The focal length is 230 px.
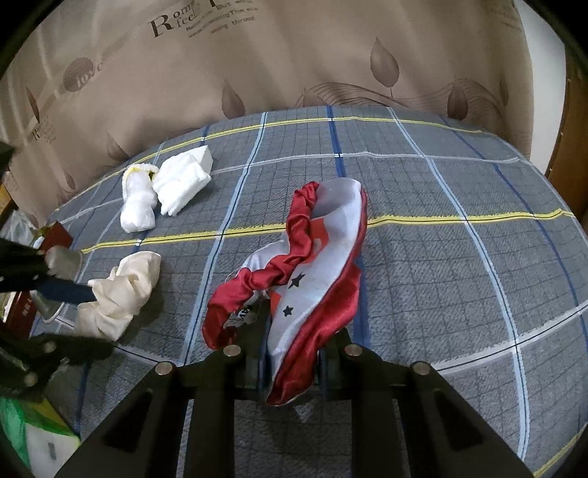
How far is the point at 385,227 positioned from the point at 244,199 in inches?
5.10

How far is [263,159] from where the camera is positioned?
0.254m

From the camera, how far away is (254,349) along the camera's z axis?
78 mm

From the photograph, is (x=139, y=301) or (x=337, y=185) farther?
(x=139, y=301)

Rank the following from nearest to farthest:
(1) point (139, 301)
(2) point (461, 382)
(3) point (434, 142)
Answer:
(2) point (461, 382), (1) point (139, 301), (3) point (434, 142)

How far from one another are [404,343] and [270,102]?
378mm

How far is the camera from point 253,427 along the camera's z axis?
87mm

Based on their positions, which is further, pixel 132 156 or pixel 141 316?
pixel 132 156

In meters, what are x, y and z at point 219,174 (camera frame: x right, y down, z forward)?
(-0.089, -0.090, 0.253)

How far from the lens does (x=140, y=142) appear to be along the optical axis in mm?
354

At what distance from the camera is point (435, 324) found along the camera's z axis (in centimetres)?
10.6

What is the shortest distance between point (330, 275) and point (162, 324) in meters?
0.127

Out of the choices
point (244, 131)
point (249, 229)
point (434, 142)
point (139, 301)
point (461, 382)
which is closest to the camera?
point (461, 382)

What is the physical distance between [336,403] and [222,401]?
6.4cm

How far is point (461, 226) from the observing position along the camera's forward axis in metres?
0.146

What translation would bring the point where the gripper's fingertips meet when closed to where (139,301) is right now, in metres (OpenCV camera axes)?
(-0.113, 0.001, 0.004)

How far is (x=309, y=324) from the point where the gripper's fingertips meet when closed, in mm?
50

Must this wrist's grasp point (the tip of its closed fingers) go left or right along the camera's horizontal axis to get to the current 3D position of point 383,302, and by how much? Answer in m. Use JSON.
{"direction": "right", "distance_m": 0.051}

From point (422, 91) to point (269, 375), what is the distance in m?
0.451

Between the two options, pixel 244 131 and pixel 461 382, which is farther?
pixel 244 131

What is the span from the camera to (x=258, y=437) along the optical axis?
8.3 cm

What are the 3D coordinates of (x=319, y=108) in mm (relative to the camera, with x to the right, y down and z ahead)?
(43, -228, 315)

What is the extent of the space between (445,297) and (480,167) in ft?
0.665

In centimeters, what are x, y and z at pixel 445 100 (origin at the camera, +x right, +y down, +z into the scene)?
(28.2, -27.4, 27.9)

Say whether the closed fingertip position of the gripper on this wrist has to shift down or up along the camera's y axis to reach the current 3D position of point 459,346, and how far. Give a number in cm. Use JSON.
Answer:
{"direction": "down", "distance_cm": 1.8}

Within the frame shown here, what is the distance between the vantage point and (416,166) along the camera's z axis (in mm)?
206

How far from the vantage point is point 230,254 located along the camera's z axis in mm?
167
